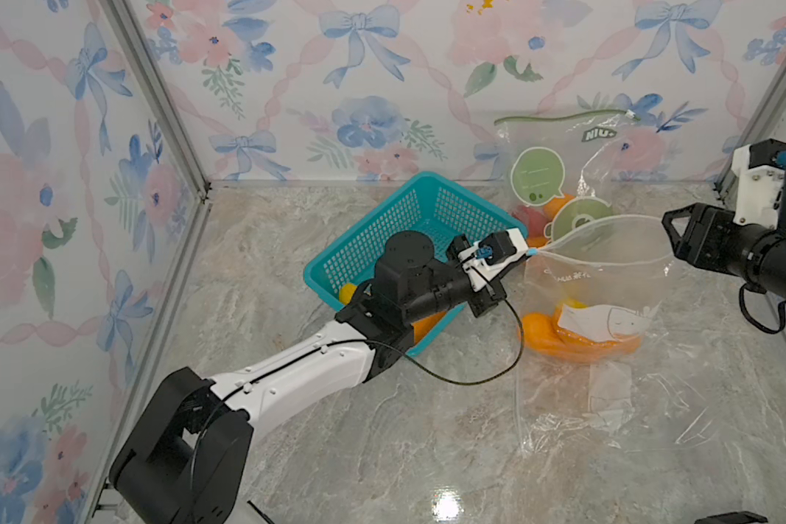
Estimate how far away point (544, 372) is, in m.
0.953
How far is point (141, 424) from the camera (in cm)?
46.7
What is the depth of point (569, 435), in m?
0.875
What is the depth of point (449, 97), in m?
1.099
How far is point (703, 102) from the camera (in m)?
1.113
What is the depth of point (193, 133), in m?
1.161
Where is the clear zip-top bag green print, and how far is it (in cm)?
(546, 158), 97.5 cm
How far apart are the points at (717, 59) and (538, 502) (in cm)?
85.2
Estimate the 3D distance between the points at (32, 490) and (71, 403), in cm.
12.4
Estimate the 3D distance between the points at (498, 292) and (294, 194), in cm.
68.1
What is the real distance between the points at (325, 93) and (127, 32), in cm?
35.2
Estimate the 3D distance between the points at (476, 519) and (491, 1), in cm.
83.6
